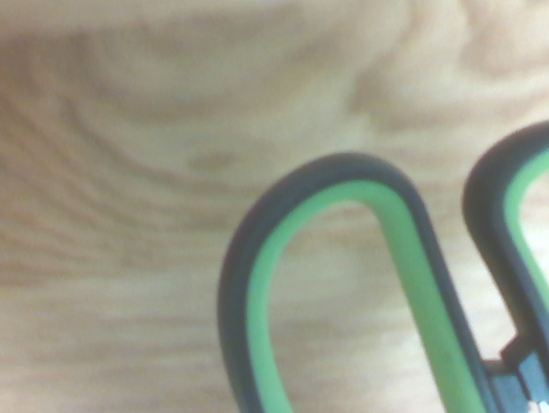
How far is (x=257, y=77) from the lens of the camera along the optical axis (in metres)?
0.18

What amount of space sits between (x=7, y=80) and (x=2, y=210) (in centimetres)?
2.8

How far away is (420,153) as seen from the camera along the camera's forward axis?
7.34 inches

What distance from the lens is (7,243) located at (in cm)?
18.6

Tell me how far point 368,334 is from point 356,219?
0.03 meters

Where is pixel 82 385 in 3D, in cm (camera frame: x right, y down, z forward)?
(-4.2, 3.9, 18.7)

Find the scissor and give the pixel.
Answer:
(473, 347)

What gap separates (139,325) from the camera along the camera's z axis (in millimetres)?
187

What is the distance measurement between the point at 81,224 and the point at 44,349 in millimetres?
28

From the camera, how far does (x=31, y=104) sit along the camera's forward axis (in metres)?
0.18

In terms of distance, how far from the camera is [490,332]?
189 mm

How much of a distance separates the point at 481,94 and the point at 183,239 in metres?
0.07

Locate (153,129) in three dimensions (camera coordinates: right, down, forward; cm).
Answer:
(-2.6, -1.7, 18.6)

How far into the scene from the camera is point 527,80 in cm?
18.5

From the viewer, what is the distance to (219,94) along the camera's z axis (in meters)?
0.18
